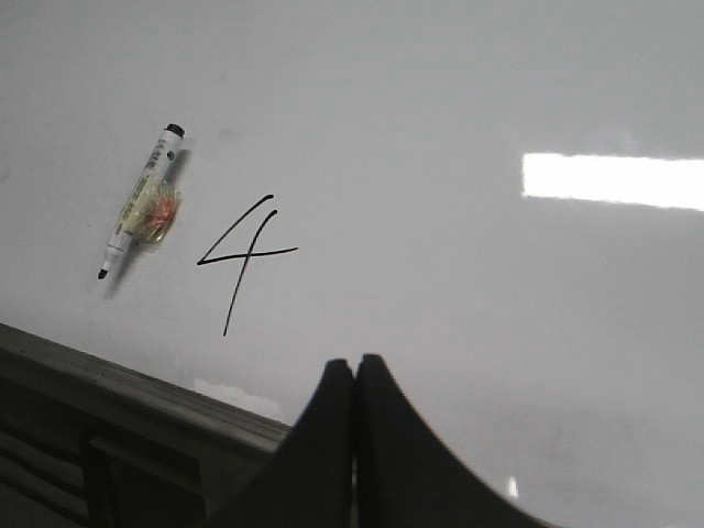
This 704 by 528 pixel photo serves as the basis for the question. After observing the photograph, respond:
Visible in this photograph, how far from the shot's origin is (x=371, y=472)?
81 millimetres

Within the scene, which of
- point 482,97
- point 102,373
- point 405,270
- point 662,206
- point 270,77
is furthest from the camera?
point 270,77

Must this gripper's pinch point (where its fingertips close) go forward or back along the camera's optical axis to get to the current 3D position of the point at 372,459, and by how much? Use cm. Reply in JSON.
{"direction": "back", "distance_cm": 3.7}

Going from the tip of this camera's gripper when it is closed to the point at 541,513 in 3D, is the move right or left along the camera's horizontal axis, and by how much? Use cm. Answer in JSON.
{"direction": "right", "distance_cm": 8.9}

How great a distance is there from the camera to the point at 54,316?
437 mm

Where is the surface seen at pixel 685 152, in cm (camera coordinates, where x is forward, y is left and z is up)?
(30.0, -18.2, 5.5)

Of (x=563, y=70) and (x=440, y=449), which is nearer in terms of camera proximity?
(x=440, y=449)

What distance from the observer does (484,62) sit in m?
0.37

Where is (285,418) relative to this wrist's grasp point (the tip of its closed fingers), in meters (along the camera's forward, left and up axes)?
(0.215, 0.044, -0.070)

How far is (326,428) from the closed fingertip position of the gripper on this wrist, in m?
0.03

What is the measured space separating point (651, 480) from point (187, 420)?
0.27m

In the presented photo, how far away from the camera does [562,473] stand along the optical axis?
0.27 metres

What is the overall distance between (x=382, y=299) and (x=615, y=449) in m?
0.15

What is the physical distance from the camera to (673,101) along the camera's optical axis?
1.025 feet

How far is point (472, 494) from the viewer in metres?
0.07

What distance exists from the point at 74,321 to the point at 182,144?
0.17 m

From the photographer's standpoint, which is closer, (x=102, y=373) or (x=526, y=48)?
(x=526, y=48)

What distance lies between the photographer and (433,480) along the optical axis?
0.07 meters

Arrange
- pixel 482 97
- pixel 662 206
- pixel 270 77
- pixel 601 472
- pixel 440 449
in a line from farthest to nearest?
1. pixel 270 77
2. pixel 482 97
3. pixel 662 206
4. pixel 601 472
5. pixel 440 449

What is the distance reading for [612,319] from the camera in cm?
28.4

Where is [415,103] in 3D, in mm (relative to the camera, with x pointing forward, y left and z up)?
(381, -42, 105)

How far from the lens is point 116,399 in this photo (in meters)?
0.39

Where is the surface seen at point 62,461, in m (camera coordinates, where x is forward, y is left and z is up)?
(0.488, 0.264, -0.188)

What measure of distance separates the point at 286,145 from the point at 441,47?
0.440 feet

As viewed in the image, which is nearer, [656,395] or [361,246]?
[656,395]

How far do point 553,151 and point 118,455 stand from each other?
39.2 cm
